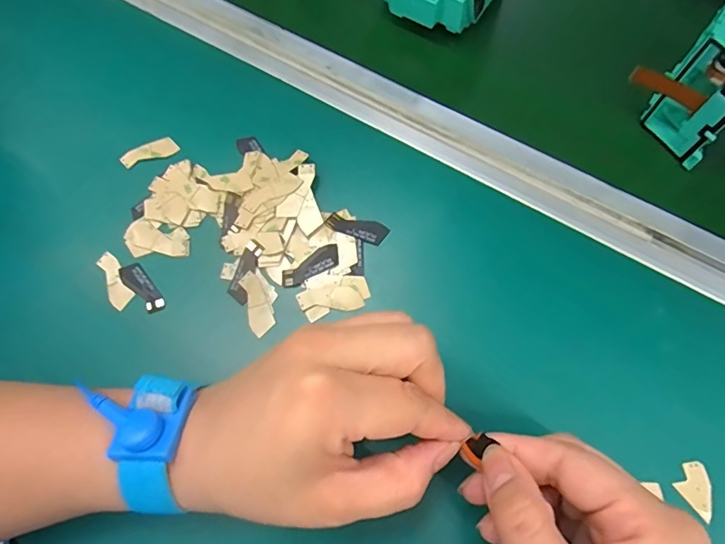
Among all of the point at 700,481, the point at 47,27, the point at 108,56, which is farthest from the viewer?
the point at 108,56

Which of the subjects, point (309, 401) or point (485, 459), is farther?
point (485, 459)

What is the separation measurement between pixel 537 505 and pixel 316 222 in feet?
0.61

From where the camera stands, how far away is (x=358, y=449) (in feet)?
0.66

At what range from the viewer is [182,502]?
0.19 metres

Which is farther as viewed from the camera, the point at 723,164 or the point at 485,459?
the point at 723,164

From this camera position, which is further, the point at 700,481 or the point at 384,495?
the point at 700,481

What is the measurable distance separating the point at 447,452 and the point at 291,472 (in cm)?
6.8

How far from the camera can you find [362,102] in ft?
1.02

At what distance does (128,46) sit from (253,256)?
322mm

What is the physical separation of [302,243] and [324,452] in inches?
5.58

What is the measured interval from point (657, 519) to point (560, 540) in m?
0.03

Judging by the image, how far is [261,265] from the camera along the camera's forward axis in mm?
284

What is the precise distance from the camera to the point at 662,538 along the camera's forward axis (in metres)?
0.16

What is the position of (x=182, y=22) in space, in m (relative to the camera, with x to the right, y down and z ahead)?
(-0.129, -0.179, 0.345)

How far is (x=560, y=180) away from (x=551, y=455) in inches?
6.70

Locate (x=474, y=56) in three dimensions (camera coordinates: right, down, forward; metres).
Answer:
(0.080, -0.153, 0.342)

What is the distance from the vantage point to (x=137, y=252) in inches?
11.52

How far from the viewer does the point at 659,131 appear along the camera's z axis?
29.7cm

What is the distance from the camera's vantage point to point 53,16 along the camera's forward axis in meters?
0.41

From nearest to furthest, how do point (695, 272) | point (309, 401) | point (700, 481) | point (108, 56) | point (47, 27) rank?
point (309, 401)
point (700, 481)
point (695, 272)
point (47, 27)
point (108, 56)

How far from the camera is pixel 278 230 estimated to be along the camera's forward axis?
28.6cm

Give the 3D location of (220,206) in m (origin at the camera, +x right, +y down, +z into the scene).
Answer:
(-0.088, -0.041, 0.298)
